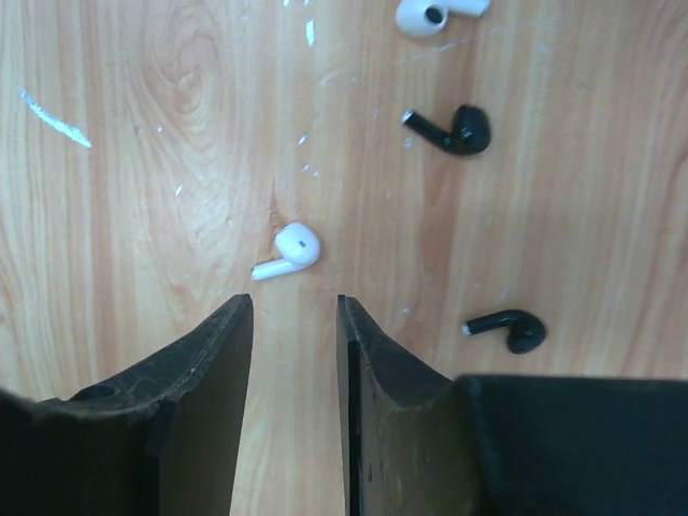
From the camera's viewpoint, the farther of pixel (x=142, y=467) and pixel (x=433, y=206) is pixel (x=433, y=206).
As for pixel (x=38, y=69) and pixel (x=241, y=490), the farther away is pixel (x=241, y=490).
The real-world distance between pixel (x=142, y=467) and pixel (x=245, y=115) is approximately 5.7 inches.
